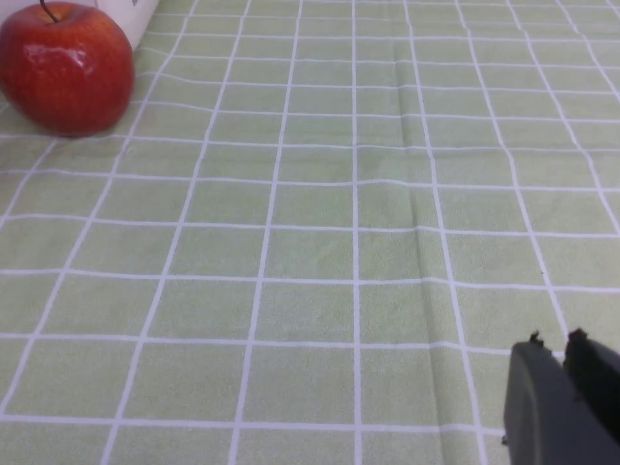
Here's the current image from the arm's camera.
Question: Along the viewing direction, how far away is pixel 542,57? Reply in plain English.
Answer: Roughly 456 millimetres from the viewpoint.

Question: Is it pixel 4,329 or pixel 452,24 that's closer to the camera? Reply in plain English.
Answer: It's pixel 4,329.

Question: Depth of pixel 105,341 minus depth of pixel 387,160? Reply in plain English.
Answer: Approximately -97 millimetres.

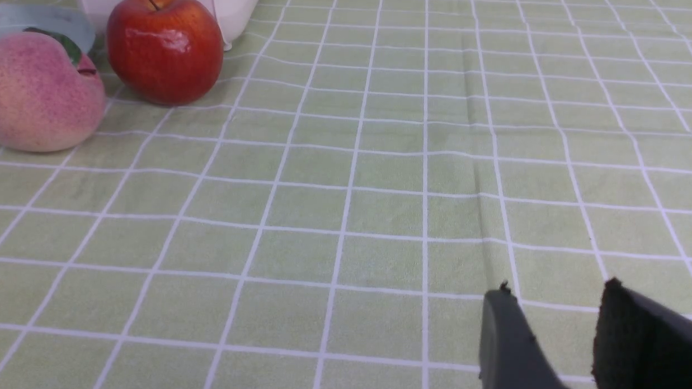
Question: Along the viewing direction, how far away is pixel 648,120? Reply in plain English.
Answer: Roughly 369 millimetres from the viewpoint.

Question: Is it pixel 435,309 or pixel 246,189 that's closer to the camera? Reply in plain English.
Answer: It's pixel 435,309.

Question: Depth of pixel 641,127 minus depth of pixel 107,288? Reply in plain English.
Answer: Approximately 95 millimetres.

